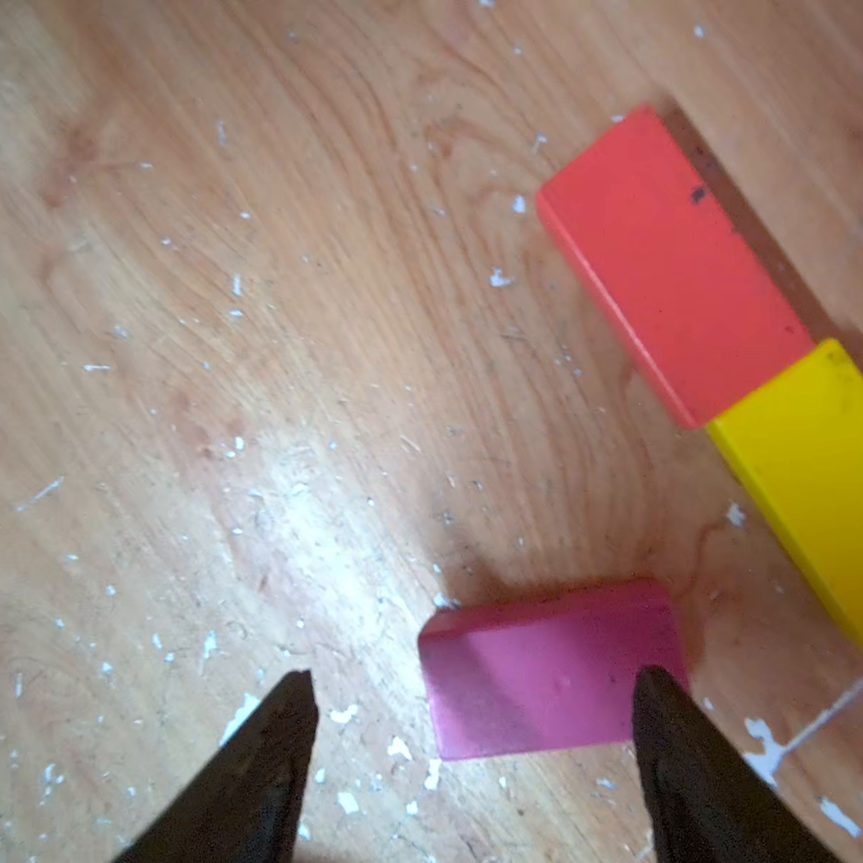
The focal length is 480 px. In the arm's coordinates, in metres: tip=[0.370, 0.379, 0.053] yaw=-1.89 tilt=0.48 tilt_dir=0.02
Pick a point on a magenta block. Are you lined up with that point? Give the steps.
Magenta block: pixel (531, 669)
Spot straight below the gripper: (494, 653)
Gap right in the picture ≈ 0.009 m
Gap up in the picture ≈ -0.003 m
Picture right, in the arm's axes = (cos(yaw), sin(yaw)) = (cos(-1.89), sin(-1.89)) = (-0.314, -0.949)
Picture up, in the arm's axes = (-sin(yaw), cos(yaw)) = (0.949, -0.314)
Move = gap right * picture right + gap up * picture up = 0.009 * (-0.314, -0.949) + (-0.003) * (0.949, -0.314) = (-0.006, -0.008) m
Goal = tip + move = (0.370, 0.379) + (-0.006, -0.008) = (0.364, 0.371) m
Length of the move = sqrt((-0.006)^2 + (-0.008)^2) = 0.010 m
Lined up (within 0.02 m)? 0.010 < 0.02, so yes
